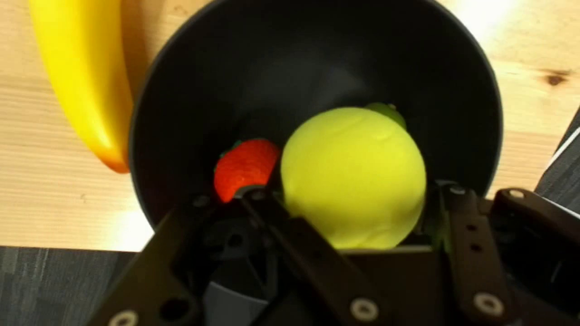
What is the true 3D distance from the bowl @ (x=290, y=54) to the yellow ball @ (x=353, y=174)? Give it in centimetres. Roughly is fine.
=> 13 cm
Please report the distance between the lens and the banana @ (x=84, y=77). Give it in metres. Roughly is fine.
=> 0.20 m
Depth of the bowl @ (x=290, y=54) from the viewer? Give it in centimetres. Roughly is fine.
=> 22 cm
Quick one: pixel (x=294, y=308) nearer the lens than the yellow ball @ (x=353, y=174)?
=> yes
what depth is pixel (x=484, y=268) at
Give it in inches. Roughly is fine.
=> 3 in
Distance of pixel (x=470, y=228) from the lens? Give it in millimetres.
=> 95 mm
